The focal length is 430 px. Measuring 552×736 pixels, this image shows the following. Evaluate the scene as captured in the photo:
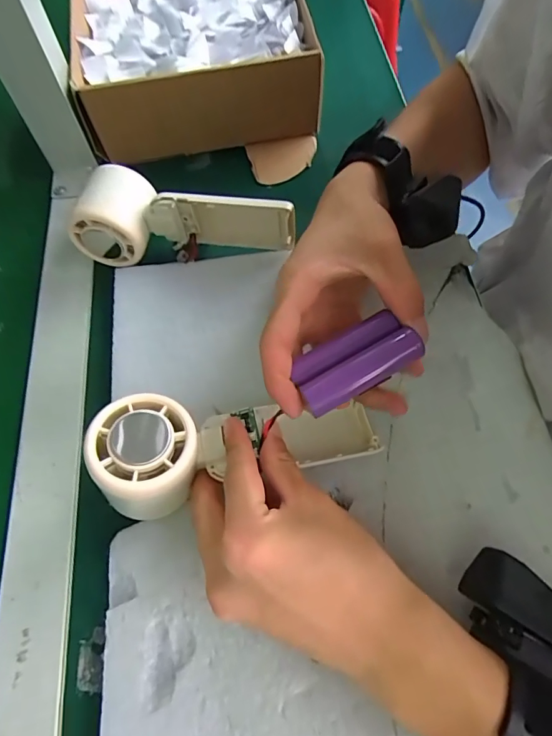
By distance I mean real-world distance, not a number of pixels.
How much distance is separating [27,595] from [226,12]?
482 millimetres

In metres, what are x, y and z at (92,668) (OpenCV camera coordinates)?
(-0.100, 0.164, 0.235)

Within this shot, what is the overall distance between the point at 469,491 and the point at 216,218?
0.826 ft

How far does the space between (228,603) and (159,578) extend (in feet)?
0.26

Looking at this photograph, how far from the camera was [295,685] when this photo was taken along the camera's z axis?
224mm

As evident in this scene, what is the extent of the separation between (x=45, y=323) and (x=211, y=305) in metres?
0.13

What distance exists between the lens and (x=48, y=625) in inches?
9.62

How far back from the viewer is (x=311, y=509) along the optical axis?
204mm

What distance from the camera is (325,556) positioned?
0.606 ft

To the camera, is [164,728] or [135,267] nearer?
[164,728]

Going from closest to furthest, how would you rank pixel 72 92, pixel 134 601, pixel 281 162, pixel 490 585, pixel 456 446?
pixel 490 585, pixel 134 601, pixel 456 446, pixel 72 92, pixel 281 162

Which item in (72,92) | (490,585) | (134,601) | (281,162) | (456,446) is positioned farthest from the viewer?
(281,162)

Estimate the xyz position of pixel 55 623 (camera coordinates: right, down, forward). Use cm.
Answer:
(-12.5, 14.5, 24.5)

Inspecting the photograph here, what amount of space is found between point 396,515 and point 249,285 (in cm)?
19.1

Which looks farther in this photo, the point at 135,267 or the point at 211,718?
the point at 135,267

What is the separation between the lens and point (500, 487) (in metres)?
0.26

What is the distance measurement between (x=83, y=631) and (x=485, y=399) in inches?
11.14

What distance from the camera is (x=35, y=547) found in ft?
0.85

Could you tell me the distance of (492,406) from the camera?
0.28m

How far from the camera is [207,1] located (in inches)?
15.33

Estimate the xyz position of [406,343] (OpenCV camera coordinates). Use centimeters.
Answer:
(6.6, -1.2, 21.8)

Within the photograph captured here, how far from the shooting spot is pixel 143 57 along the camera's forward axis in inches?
14.29

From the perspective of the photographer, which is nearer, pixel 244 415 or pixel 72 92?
pixel 244 415
